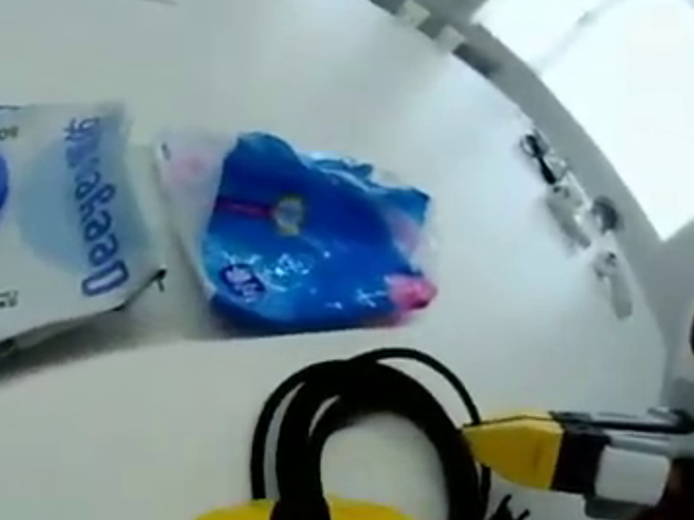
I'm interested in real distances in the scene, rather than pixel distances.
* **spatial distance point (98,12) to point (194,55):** 3.5 inches
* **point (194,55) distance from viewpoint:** 10.1 inches
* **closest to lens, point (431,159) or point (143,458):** point (143,458)
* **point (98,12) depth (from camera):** 9.1 inches
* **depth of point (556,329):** 14.3 inches
